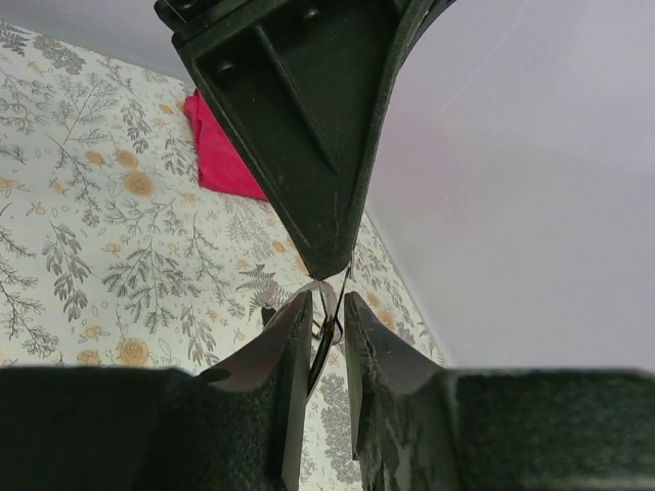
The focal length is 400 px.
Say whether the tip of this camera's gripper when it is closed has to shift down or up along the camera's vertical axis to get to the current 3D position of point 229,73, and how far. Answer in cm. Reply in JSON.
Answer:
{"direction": "up", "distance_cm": 7.2}

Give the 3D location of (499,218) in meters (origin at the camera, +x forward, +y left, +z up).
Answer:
(0.690, -0.292, 0.055)

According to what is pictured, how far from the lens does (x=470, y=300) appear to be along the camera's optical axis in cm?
72.8

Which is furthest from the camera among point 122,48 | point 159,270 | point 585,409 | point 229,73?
point 122,48

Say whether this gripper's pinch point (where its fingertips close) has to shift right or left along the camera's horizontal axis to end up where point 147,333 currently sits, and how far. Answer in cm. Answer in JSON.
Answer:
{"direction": "left", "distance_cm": 18.4}

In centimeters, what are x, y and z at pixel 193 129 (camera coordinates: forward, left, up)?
(61.5, 21.2, 18.6)

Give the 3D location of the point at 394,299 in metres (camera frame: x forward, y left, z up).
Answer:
(0.733, -0.116, -0.090)

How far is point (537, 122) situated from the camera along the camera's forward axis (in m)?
0.647

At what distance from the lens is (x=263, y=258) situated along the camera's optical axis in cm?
57.0

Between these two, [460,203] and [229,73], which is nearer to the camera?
[229,73]

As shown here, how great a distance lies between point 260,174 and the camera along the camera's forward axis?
0.127 metres

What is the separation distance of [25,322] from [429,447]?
16.00 inches

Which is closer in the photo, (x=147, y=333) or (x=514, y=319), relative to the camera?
(x=147, y=333)

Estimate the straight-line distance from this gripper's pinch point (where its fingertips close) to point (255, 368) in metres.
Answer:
0.073

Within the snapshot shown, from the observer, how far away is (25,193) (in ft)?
1.304

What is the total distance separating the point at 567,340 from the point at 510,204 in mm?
236

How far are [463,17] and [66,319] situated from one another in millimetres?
782

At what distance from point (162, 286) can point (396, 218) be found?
518 millimetres

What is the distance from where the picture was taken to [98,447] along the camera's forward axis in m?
0.031

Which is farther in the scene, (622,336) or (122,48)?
(122,48)

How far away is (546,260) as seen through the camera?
2.107ft

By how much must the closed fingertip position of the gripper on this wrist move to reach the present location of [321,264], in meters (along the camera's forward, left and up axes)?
(-0.015, 0.002, 0.014)

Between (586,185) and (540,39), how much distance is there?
0.252 metres

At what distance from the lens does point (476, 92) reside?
715 mm

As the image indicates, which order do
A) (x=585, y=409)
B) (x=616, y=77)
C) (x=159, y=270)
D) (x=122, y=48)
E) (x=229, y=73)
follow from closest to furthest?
(x=585, y=409), (x=229, y=73), (x=159, y=270), (x=616, y=77), (x=122, y=48)

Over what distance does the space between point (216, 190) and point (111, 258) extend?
20.0 cm

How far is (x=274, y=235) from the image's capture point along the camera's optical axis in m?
0.613
